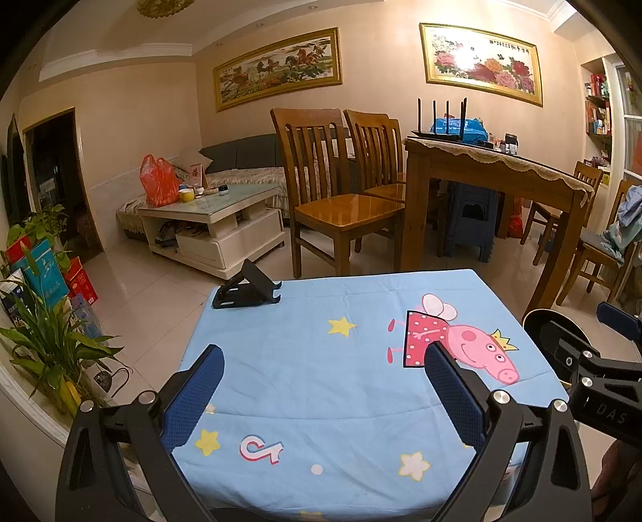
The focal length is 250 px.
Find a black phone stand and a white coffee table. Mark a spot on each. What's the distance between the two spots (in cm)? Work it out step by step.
Black phone stand: pixel (244, 289), depth ~ 50.9 cm
White coffee table: pixel (212, 217), depth ~ 118.5 cm
Gap across the image ~ 54.0 cm
Depth gap = 118.5 - 50.9 = 67.6 cm
Total distance = sqrt(gap across the image**2 + depth gap**2) = sqrt(54.0**2 + 67.6**2) = 86.5 cm
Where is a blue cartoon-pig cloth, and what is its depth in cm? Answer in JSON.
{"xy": [321, 361], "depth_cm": 36.0}
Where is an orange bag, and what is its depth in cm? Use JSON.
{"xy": [158, 180], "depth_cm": 147.2}
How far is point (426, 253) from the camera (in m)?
1.598
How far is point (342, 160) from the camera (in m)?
1.247
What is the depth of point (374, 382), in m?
0.320
